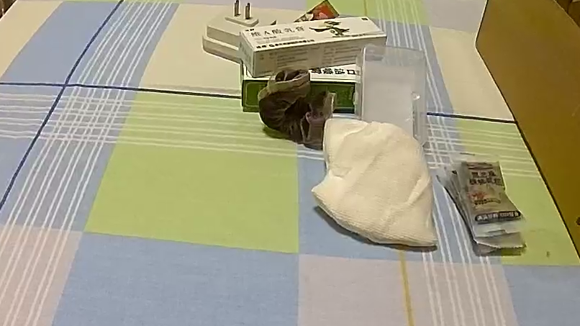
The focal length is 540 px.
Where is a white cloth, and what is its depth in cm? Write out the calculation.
Position in the image: (375, 188)
Edges: (371, 240), (385, 123)
Size in pixels = √((385 − 371)² + (240 − 123)²) = 118 px
Real size ≈ 8.3 cm
Depth = focal length × real size ÷ size in pixels = 540 × 8.3 ÷ 118 = 38.0 cm
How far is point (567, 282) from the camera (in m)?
0.355
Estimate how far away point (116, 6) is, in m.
0.564
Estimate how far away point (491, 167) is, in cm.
39.7
